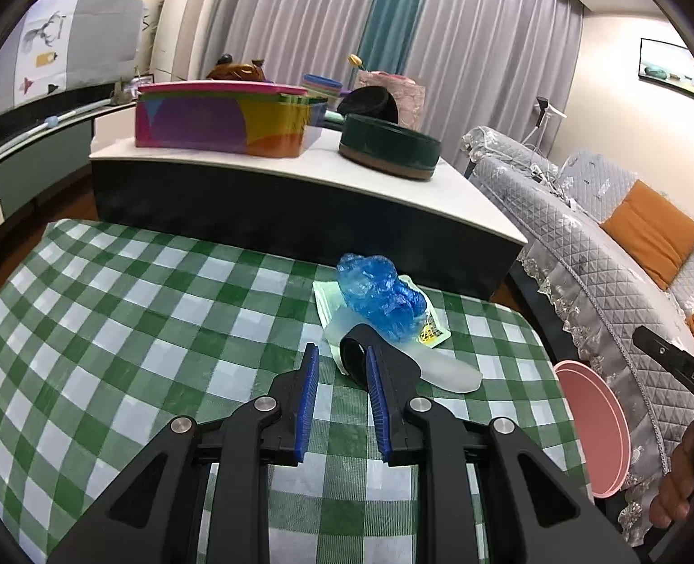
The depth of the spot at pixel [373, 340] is 20.1 cm.
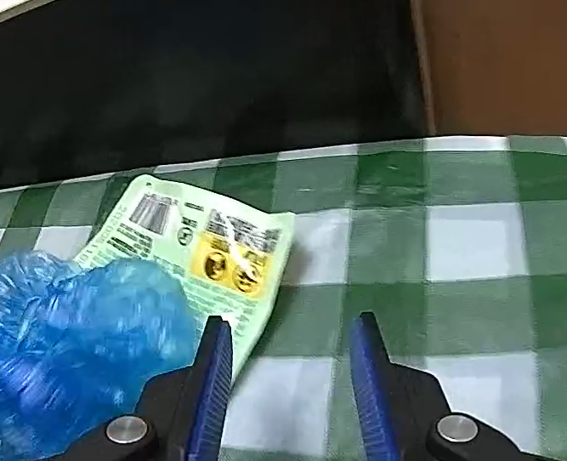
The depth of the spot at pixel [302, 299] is 17.3 cm.
